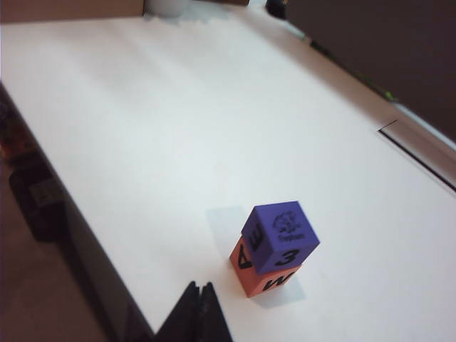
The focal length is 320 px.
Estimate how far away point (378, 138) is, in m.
0.636
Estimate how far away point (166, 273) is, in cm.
34.8
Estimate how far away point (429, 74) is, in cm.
65.6
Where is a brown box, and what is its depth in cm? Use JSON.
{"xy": [15, 10], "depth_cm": 56.7}
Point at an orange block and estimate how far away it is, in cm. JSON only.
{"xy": [254, 283], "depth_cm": 33.1}
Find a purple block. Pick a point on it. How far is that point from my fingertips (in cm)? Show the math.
Where the fingertips would meet: pixel (201, 296), depth ≈ 9.6 cm
Purple block: pixel (279, 235), depth ≈ 29.5 cm
Ahead = object depth - fingertip depth = 29.5 - 9.6 = 19.9 cm
Right of the fingertips ≈ 5.2 cm
Down from the fingertips ≈ 2.3 cm
Distance = √(ahead² + right² + down²) = √(19.9² + 5.2² + 2.3²) = 20.7 cm
